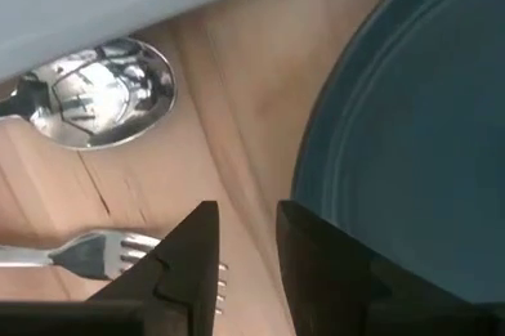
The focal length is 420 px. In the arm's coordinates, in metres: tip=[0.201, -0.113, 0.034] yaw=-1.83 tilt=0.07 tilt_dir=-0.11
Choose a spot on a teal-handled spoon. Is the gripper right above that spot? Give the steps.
Teal-handled spoon: pixel (96, 91)
Where the gripper would land: (237, 154)
Gap right in the picture ≈ -0.046 m
Gap up in the picture ≈ 0.026 m
Picture right, in the arm's axes = (cos(yaw), sin(yaw)) = (cos(-1.83), sin(-1.83)) = (-0.256, -0.967)
Picture up, in the arm's axes = (-sin(yaw), cos(yaw)) = (0.967, -0.256)
Move = gap right * picture right + gap up * picture up = -0.046 * (-0.256, -0.967) + 0.026 * (0.967, -0.256) = (0.037, 0.038) m
Goal = tip + move = (0.201, -0.113) + (0.037, 0.038) = (0.238, -0.075) m
Length of the move = sqrt(0.037^2 + 0.038^2) = 0.053 m
Lined up (within 0.02 m)? 0.053 >= 0.02, so no
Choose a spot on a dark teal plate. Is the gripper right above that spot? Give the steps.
Dark teal plate: pixel (464, 130)
Where the gripper would land: (237, 154)
Gap right in the picture ≈ 0.081 m
Gap up in the picture ≈ 0.011 m
Picture right, in the arm's axes = (cos(yaw), sin(yaw)) = (cos(-1.83), sin(-1.83)) = (-0.256, -0.967)
Picture up, in the arm's axes = (-sin(yaw), cos(yaw)) = (0.967, -0.256)
Move = gap right * picture right + gap up * picture up = 0.081 * (-0.256, -0.967) + 0.011 * (0.967, -0.256) = (-0.010, -0.081) m
Goal = tip + move = (0.201, -0.113) + (-0.010, -0.081) = (0.191, -0.194) m
Length of the move = sqrt((-0.010)^2 + (-0.081)^2) = 0.082 m
Lined up (within 0.02 m)? 0.082 >= 0.02, so no
